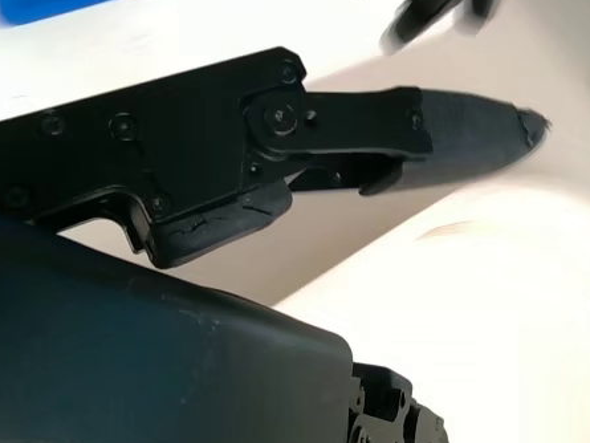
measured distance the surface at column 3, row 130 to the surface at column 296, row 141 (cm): 4.3
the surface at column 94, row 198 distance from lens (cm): 7.5
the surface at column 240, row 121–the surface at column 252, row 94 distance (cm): 0.5
